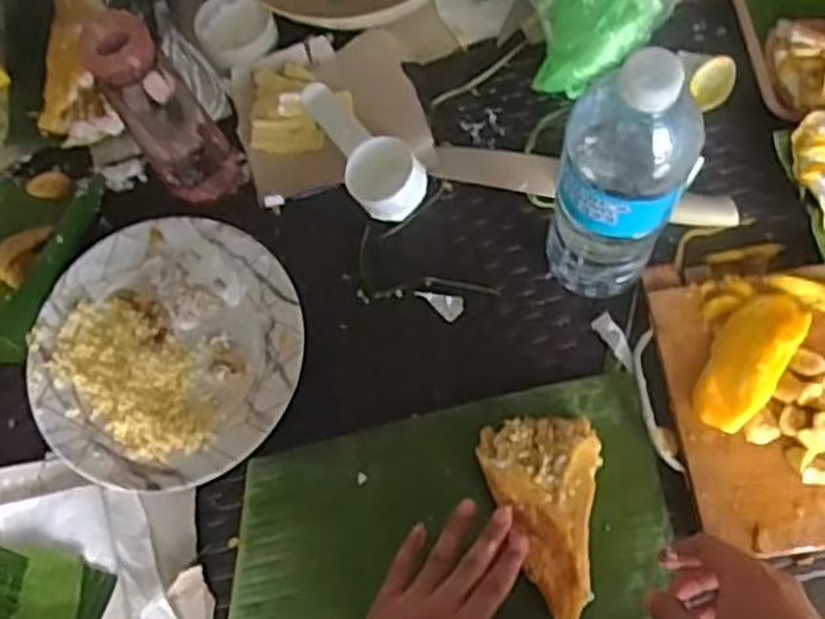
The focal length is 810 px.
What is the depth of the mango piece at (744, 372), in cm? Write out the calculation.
Endpoints: (786, 295), (709, 427)
Real size: about 11.3 cm
Size in the image = sqrt((786 - 709)^2 + (427 - 295)^2) = 153 px
Distance = focal length * real size / size in the image = 810 * 11.3 / 153 = 59.8 cm
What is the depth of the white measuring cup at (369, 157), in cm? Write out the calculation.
Endpoints: (304, 89), (415, 209)
Real size: about 14.0 cm
Size in the image = sqrt((415 - 304)^2 + (209 - 89)^2) = 163 px
Distance = focal length * real size / size in the image = 810 * 14.0 / 163 = 69.6 cm
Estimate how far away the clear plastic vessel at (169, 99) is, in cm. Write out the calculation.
Endpoints: (91, 18), (223, 196)
Real size: about 16.8 cm
Size in the image = sqrt((223 - 91)^2 + (196 - 18)^2) = 222 px
Distance = focal length * real size / size in the image = 810 * 16.8 / 222 = 61.3 cm
